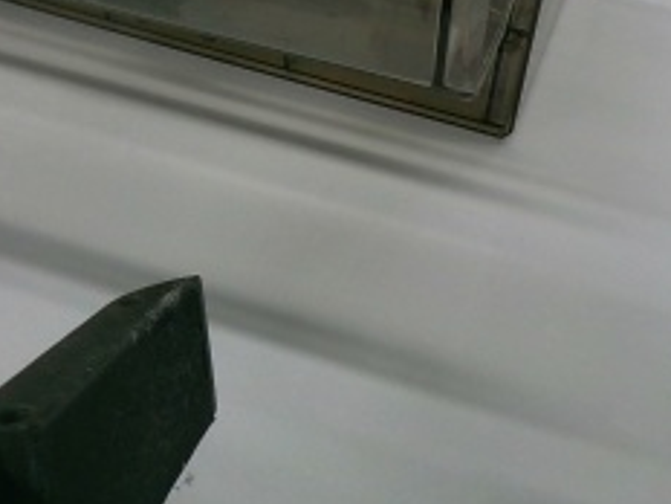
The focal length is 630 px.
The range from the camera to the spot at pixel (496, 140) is 0.204m.
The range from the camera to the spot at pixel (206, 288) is 0.167m.
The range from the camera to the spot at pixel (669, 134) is 0.205m.
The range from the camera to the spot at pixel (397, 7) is 0.103m.
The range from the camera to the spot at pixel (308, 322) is 0.159m.
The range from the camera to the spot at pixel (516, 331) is 0.154m.
